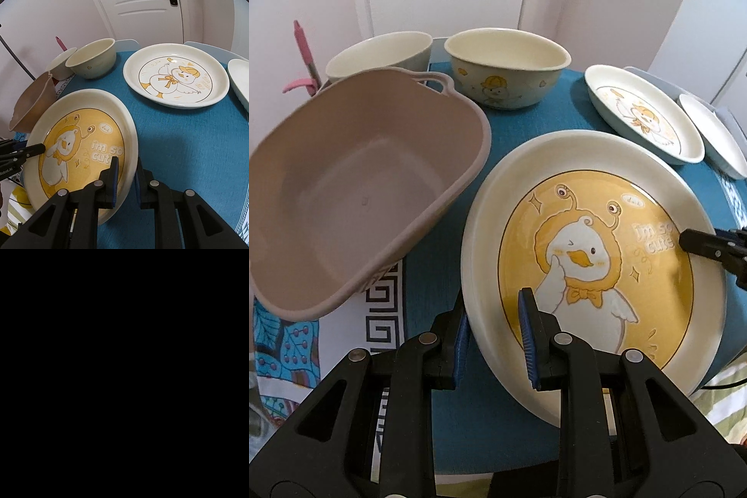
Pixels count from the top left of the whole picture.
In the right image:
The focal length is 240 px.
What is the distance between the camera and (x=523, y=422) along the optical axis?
4.36 inches

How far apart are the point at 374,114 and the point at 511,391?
19.7 cm

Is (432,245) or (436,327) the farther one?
(432,245)

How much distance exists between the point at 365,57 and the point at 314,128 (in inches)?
4.97

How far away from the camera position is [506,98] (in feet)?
0.538

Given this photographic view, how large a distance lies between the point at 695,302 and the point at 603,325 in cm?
9.2

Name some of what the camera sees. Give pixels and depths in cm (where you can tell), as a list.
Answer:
- plain white plate (716, 134)
- beige plastic basin (352, 184): 14.7 cm

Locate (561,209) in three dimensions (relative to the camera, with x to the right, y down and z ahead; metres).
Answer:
(0.042, -0.026, 0.150)

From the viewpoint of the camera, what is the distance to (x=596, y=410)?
4.6 cm

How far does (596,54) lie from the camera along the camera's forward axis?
516mm

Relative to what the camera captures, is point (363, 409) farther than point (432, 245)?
No

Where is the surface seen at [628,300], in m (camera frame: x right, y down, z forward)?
(0.085, 0.035, 0.135)

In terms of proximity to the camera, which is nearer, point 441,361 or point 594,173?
point 441,361

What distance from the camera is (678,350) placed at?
0.125 metres

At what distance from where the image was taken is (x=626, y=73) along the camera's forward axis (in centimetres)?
21.6

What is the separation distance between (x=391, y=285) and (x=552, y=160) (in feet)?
0.429

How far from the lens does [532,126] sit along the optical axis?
0.607ft

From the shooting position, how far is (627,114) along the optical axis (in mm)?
210
